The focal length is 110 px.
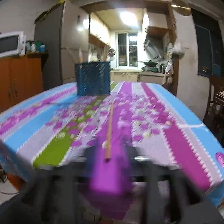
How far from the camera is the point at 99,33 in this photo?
6.854 ft

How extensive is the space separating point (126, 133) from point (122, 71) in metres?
3.199

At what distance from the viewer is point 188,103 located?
1354 millimetres

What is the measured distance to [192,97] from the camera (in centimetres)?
130.8

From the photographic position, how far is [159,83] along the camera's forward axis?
5.329ft

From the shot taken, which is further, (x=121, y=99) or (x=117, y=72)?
(x=117, y=72)

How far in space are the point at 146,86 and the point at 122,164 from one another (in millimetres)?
569

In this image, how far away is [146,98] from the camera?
1.250 feet

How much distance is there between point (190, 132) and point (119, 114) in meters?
0.170

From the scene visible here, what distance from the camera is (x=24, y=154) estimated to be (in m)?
0.119

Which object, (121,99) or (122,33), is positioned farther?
(122,33)

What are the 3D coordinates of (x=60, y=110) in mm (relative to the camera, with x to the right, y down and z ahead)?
(-156, -6, 293)

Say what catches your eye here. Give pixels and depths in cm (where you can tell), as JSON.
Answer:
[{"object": "blue slotted utensil holder", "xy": [93, 80], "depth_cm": 39.4}, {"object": "orange cabinet", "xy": [7, 81]}, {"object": "wooden chair", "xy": [216, 81]}, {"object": "microwave", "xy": [5, 44]}]

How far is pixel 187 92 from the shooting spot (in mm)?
1298

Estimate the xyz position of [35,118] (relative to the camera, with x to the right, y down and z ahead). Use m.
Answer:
(-0.215, 0.017, 0.242)

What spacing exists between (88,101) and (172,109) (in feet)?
0.897

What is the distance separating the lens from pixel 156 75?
1.586m

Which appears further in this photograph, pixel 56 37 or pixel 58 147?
pixel 56 37
